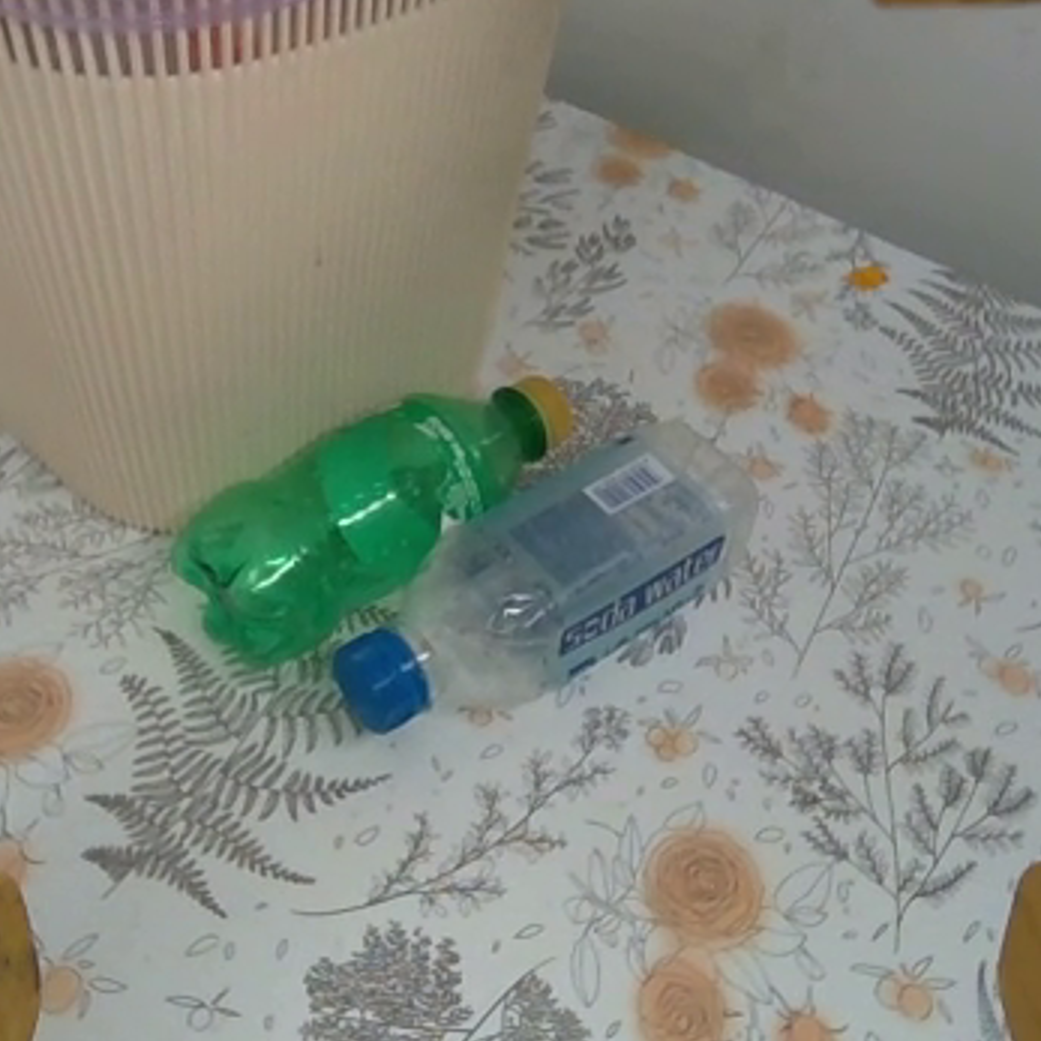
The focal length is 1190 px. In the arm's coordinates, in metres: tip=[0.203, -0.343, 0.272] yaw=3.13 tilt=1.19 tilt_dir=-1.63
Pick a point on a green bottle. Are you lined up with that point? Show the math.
Green bottle: at (343, 520)
Spot straight below the gripper: below the image
Offset right in the image ≈ -0.035 m
Offset up in the image ≈ 0.227 m
Image right, in the arm's axes = (cos(yaw), sin(yaw)) = (cos(3.13), sin(3.13)) = (-1.000, 0.012)
Image up, in the arm's axes = (-sin(yaw), cos(yaw)) = (-0.012, -1.000)
Move = offset right × image right + offset up × image up = -0.035 × (-1.000, 0.012) + 0.227 × (-0.012, -1.000) = (0.032, -0.227) m
Target = tip + move = (0.203, -0.343) + (0.032, -0.227) = (0.235, -0.570) m
Distance to move = √(0.032² + (-0.227)²) = 0.229 m
Lined up (within 0.02 m)? 0.229 ≥ 0.02, so no
